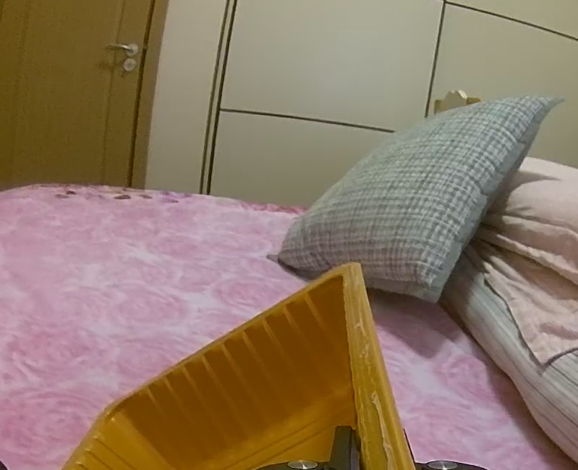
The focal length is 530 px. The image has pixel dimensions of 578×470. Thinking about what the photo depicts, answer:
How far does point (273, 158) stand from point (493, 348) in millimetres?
1810

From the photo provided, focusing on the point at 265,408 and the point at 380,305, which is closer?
the point at 265,408

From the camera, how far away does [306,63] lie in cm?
221.5

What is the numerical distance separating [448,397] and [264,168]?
6.110 ft

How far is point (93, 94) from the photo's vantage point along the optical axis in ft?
7.26

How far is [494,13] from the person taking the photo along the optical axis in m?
2.17

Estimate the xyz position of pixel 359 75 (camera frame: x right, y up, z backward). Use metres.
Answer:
(0.283, 0.682, -2.228)

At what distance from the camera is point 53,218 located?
41.41 inches

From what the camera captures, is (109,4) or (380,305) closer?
(380,305)

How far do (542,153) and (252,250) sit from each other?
72.64 inches

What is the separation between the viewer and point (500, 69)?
221.9 centimetres

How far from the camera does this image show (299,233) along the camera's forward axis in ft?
2.85

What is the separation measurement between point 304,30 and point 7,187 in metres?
1.49

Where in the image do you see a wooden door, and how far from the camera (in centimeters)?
[81, 28], 215.2 centimeters

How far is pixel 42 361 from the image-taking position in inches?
19.32

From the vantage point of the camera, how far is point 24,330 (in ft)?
1.80

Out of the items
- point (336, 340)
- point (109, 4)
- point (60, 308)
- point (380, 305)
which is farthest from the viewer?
point (109, 4)

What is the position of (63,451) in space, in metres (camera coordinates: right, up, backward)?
(-0.173, -0.152, -0.355)
